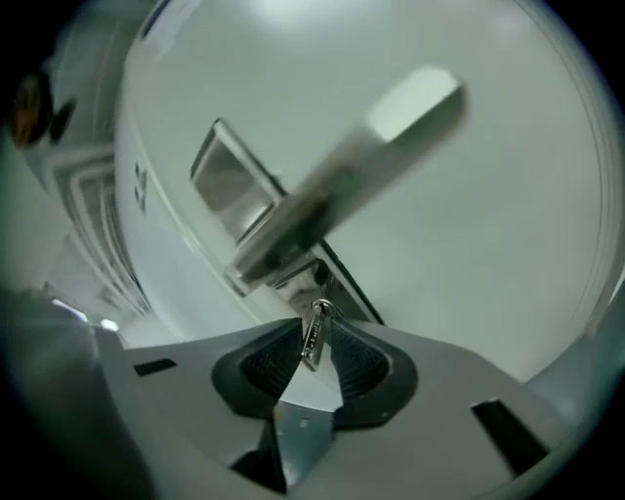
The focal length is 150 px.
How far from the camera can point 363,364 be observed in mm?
67

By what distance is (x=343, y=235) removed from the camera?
128 mm

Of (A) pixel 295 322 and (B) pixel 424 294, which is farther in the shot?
(B) pixel 424 294

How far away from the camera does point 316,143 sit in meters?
0.103

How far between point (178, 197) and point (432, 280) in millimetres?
421

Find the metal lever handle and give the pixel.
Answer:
(361,167)

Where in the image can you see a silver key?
(312, 337)

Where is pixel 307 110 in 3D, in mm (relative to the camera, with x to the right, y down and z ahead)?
(-5, -108, 94)

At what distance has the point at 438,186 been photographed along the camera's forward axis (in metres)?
0.090

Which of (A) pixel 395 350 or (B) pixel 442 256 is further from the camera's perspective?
(B) pixel 442 256

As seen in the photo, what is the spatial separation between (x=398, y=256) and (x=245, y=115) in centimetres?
19.4

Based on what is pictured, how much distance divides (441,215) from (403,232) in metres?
0.035

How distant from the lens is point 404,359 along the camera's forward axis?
0.158 ft

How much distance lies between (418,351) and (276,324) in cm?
8.4

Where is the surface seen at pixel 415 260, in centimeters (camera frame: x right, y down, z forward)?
(9.1, 1.2, 11.7)

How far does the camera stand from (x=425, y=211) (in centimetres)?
10.0

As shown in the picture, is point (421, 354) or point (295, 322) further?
point (295, 322)

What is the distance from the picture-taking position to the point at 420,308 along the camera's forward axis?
132mm

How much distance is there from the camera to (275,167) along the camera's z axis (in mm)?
119
